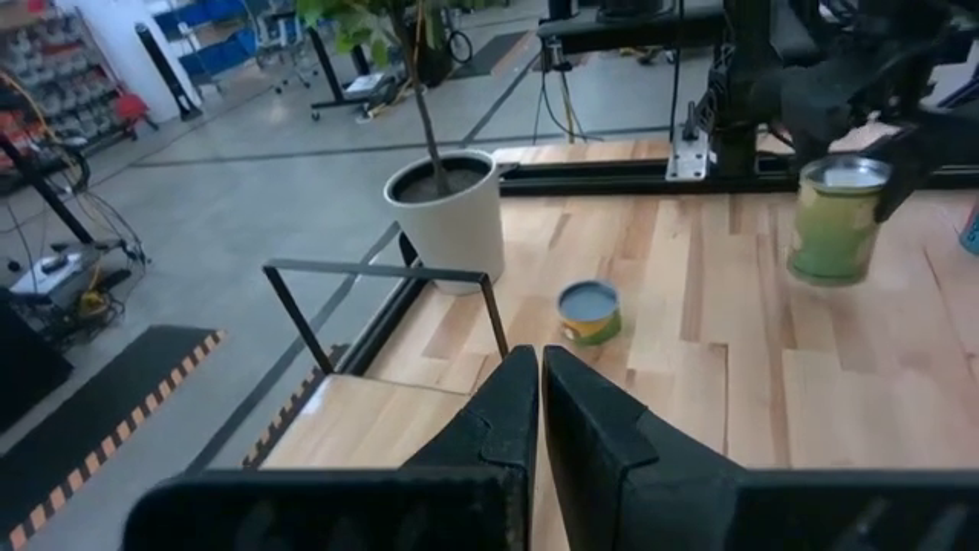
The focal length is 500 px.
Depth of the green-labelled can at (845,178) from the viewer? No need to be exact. Looks like 40cm.
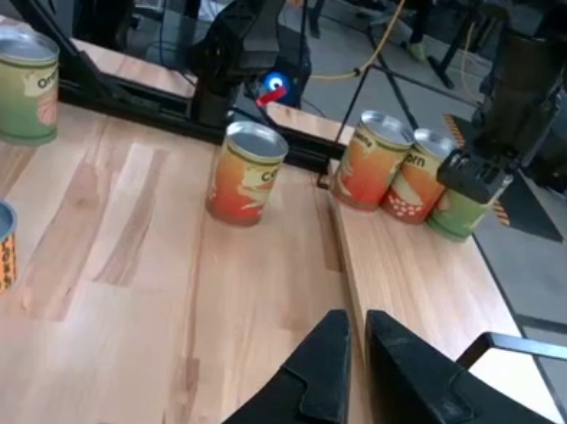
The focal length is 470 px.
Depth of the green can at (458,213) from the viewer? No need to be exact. Looks like 58cm.
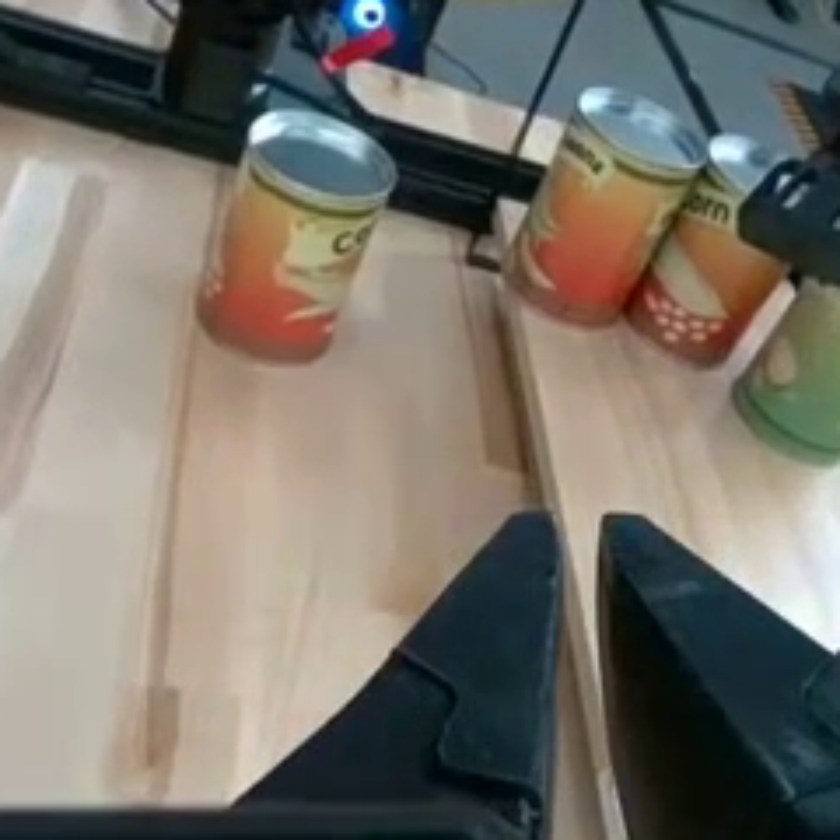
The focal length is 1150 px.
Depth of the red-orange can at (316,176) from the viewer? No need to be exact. Looks like 49cm.
